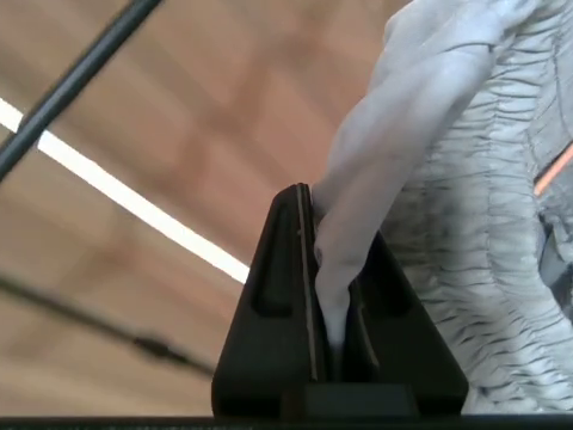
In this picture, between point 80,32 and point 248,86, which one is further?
point 248,86

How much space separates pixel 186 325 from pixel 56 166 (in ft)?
1.53

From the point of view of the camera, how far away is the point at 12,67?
581 mm

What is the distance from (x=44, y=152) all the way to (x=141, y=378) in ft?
1.88

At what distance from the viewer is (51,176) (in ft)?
2.13

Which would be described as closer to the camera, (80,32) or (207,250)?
(80,32)

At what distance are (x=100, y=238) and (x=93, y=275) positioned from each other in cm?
8.1

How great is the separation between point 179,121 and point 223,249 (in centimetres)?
29.9

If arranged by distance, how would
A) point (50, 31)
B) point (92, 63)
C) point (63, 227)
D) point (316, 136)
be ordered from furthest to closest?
point (316, 136)
point (63, 227)
point (50, 31)
point (92, 63)

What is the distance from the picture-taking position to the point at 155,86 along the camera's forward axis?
0.68 meters

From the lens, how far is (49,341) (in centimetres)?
77.9

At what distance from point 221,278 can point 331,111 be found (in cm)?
45.1

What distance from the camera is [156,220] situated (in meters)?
0.77

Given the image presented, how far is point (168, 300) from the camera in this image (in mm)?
884

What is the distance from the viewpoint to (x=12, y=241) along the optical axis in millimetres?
674

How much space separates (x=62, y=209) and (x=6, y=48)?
0.27 metres

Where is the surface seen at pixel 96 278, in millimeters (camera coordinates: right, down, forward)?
(-380, 127, 773)

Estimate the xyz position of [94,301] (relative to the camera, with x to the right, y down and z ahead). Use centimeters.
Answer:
(-38.7, 17.3, 78.1)

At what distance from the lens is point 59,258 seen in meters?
0.72

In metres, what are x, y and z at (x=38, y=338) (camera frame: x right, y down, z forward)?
(-0.491, 0.245, 0.766)

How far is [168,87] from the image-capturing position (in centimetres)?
69.0

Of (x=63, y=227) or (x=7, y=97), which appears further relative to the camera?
(x=63, y=227)

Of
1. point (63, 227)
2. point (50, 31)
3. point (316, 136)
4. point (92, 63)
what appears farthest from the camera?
point (316, 136)
